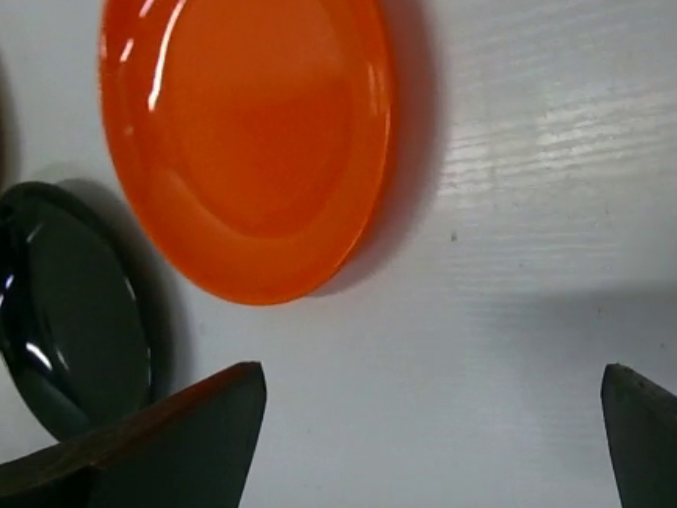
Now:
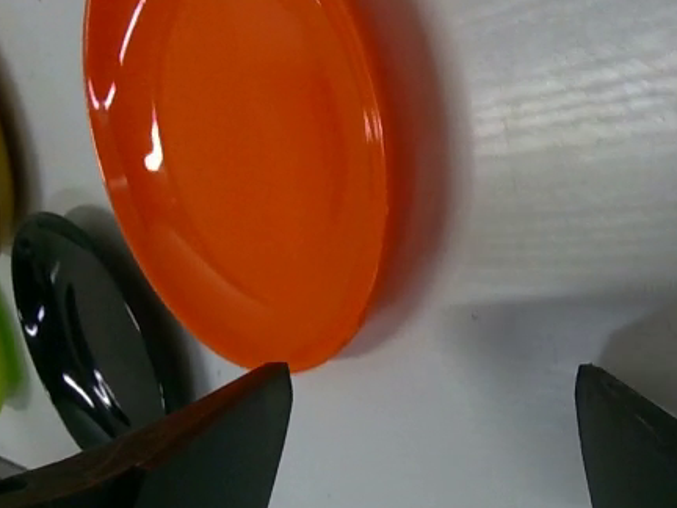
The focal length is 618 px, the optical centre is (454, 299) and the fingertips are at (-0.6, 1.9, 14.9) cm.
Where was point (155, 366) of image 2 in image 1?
[146, 332]
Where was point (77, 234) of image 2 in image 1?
[69, 197]
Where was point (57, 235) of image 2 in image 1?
[44, 202]
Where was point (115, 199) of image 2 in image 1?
[116, 152]
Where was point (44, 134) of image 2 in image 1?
[31, 113]
